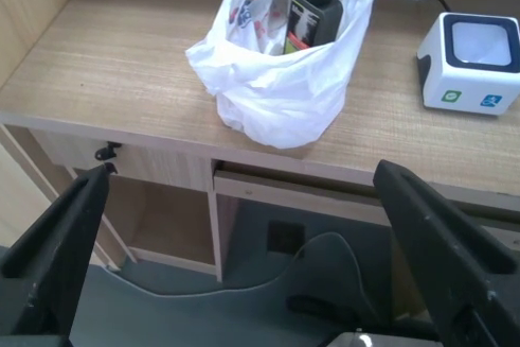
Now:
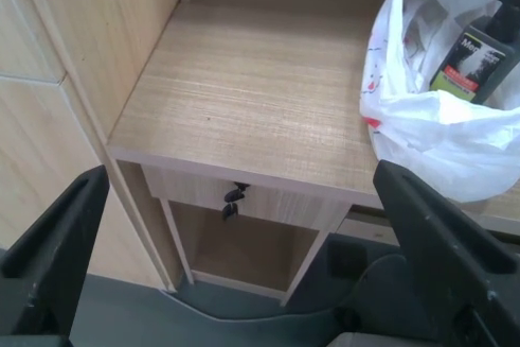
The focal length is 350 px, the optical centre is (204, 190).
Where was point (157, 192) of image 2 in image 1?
[55, 158]
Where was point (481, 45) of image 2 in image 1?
[303, 9]
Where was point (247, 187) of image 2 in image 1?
[120, 146]
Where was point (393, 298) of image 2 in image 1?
[326, 273]
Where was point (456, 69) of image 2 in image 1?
[295, 34]
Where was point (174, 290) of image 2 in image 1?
[116, 268]
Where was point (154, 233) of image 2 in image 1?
hidden
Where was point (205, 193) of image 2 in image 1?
[91, 156]
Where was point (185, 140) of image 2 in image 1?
[57, 103]
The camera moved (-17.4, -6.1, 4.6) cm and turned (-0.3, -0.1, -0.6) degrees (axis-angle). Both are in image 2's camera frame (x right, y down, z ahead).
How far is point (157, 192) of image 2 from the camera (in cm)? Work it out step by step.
Same point in image 1: (55, 158)
Lens distortion: small
Corrected for the turn = (55, 158) rotated by (0.3, 0.1, 0.6) degrees = (56, 155)
Parallax in x = 56 - 157 = -101 px
Pixels from centre = 56 - 204 = -148 px
Depth = (focal length * move right - pixels from centre * move ahead) / parallax = (350 * (-17.4) - (-148) * 4.6) / (-101) = (-6090 - (-680.8)) / (-101) = -5409.2 / (-101) = 53.6 cm
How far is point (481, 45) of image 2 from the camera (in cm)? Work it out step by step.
Same point in image 1: (303, 9)
Lens distortion: small
Corrected for the turn = (303, 9) rotated by (0.3, 0.1, 0.6) degrees = (306, 8)
Parallax in x = 306 - 481 = -175 px
Pixels from centre = 306 - 204 = 102 px
Depth = (focal length * move right - pixels from centre * move ahead) / parallax = (350 * (-17.4) - 102 * 4.6) / (-175) = (-6090 - 469.2) / (-175) = -6559.2 / (-175) = 37.5 cm
